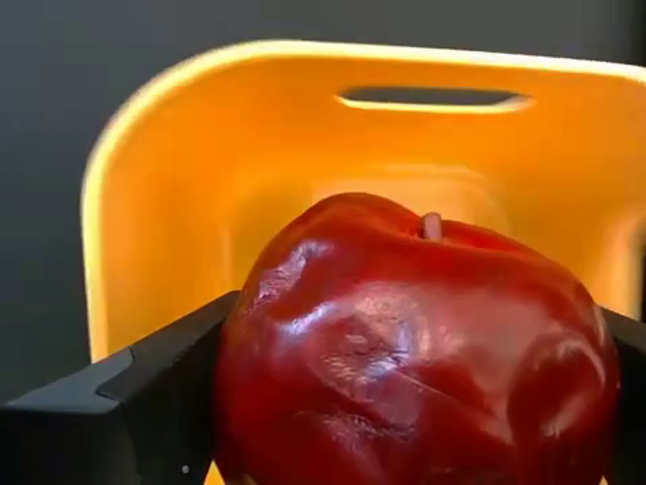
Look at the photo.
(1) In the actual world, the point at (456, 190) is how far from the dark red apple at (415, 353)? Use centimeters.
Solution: 12.1 cm.
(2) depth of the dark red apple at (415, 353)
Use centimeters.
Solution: 6.0 cm.
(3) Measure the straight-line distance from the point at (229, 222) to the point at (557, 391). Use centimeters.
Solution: 12.3 cm.
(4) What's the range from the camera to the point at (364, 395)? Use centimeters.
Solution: 6.0 cm.
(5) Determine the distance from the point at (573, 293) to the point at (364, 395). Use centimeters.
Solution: 3.8 cm.
